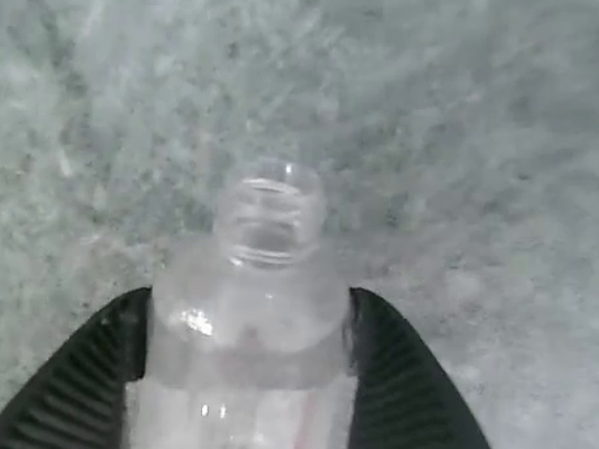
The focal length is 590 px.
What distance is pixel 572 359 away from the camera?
0.161 meters

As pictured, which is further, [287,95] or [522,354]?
[522,354]

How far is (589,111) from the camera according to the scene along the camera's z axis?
129 millimetres

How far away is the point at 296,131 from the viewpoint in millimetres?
130

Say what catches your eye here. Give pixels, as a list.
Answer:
- clear open bottle (255, 423)

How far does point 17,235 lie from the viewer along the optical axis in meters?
0.142

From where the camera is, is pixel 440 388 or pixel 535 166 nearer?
pixel 440 388

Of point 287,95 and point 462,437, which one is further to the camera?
point 287,95

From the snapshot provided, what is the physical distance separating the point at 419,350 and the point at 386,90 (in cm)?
5.4

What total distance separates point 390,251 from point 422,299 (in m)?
0.017

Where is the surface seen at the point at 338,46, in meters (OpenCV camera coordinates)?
(0.008, -0.037, 0.122)

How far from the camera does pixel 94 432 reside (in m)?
0.089

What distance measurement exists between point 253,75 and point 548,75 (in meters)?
0.061

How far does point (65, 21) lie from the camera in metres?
0.119

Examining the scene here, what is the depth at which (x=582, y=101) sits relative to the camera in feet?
0.418

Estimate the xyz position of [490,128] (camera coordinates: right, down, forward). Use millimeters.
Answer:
(41, -21, 130)

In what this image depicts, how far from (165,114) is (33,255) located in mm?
51

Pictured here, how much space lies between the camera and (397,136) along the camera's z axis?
5.16 inches
